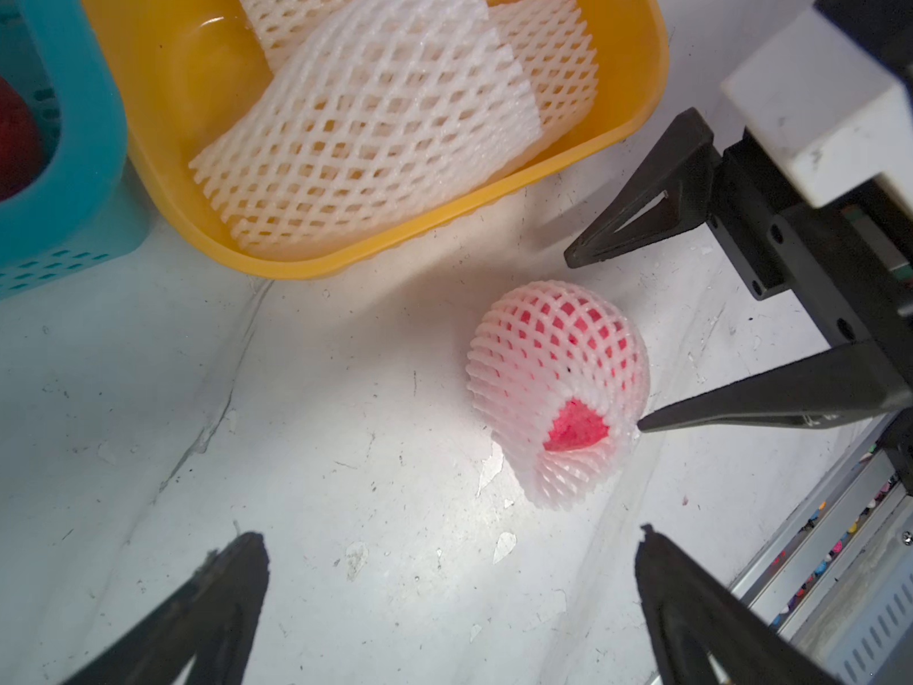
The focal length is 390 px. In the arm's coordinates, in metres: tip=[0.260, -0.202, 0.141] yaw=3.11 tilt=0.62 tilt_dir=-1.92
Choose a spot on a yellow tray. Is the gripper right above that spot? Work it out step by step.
Yellow tray: pixel (180, 48)
Going straight down, the gripper lands at: (410, 460)
Error right in the picture: about -0.119 m
Error up in the picture: about 0.194 m
Picture right, in the arm's axes = (cos(yaw), sin(yaw)) = (cos(3.11), sin(3.11)) = (-1.000, 0.032)
Picture up, in the arm's axes = (-sin(yaw), cos(yaw)) = (-0.032, -1.000)
Move = error right * picture right + error up * picture up = -0.119 * (-1.000, 0.032) + 0.194 * (-0.032, -1.000) = (0.113, -0.198) m
New position = tip + move = (0.260, -0.202) + (0.113, -0.198) = (0.373, -0.400) m
Length of the move = sqrt(0.113^2 + (-0.198)^2) = 0.228 m
Lined up (within 0.02 m)? 0.228 >= 0.02, so no
